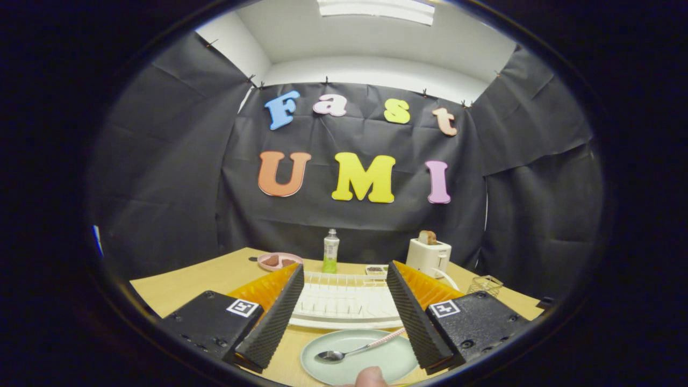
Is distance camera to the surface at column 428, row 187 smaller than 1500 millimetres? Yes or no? yes
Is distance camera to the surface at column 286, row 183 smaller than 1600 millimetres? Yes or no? yes
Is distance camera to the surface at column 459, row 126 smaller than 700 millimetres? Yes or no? no
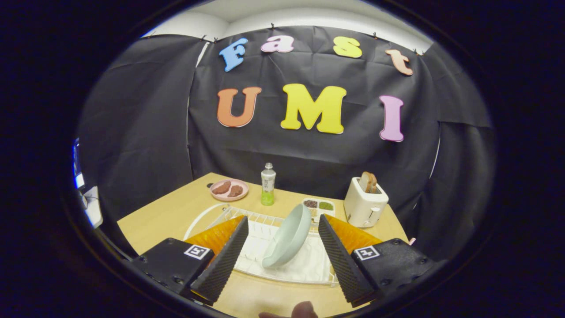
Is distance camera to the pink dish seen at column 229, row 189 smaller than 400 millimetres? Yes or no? no
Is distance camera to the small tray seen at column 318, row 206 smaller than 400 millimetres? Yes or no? no
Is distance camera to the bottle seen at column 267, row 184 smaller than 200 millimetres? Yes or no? no
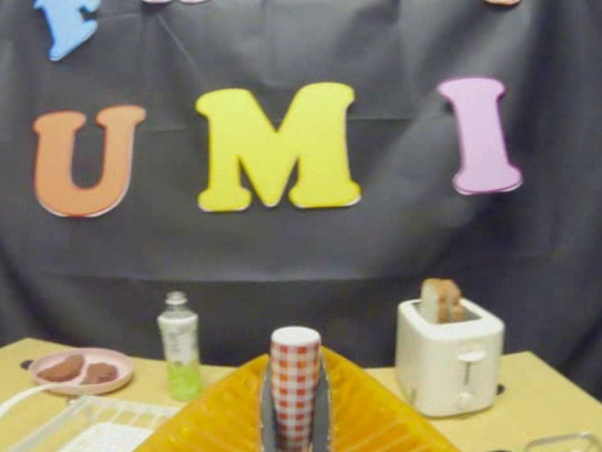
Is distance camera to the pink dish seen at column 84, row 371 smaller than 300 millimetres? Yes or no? no
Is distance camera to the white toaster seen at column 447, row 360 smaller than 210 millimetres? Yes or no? no
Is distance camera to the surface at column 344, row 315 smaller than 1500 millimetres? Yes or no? yes
